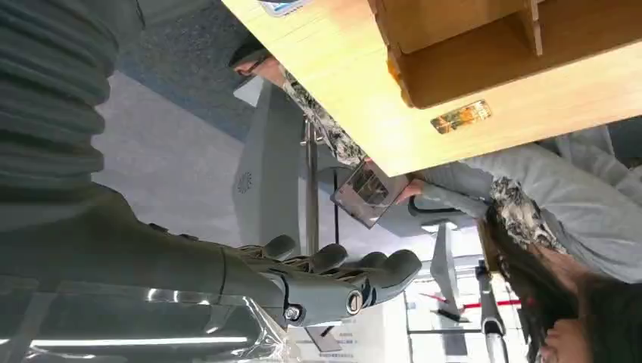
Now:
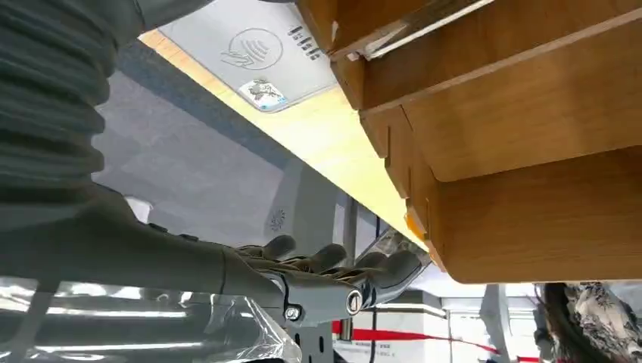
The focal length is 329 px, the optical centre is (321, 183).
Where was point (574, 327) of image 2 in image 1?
[502, 233]
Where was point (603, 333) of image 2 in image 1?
[519, 227]
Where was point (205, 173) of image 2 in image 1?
[161, 150]
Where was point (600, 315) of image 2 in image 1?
[517, 213]
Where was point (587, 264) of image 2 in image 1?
[490, 76]
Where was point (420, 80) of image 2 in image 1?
out of view
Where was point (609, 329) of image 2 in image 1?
[522, 222]
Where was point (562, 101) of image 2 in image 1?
out of view
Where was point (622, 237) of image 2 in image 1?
[507, 58]
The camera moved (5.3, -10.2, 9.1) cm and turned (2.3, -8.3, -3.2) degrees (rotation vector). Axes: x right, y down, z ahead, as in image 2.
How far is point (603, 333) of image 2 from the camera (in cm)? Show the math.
In image 1: (519, 227)
Lens distortion: small
Corrected for the turn = (519, 227) rotated by (-2.3, 8.3, 3.2) degrees = (589, 260)
Shift in y = 260 − 333 = -73 px
Pixels from centre = 260 − 183 = 77 px
Depth = (focal length × move down − pixels from centre × move ahead) / shift = (329 × (-10.2) − 77 × 9.1) / (-73) = (-3355.8 − 700.7) / (-73) = -4056.5 / (-73) = 55.6 cm
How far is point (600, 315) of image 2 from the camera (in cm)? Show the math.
In image 1: (517, 213)
Lens distortion: small
Corrected for the turn = (517, 213) rotated by (-2.3, 8.3, 3.2) degrees = (587, 244)
Shift in y = 244 − 315 = -71 px
Pixels from centre = 244 − 183 = 61 px
Depth = (focal length × move down − pixels from centre × move ahead) / shift = (329 × (-10.2) − 61 × 9.1) / (-71) = (-3355.8 − 555.1) / (-71) = -3910.9 / (-71) = 55.1 cm
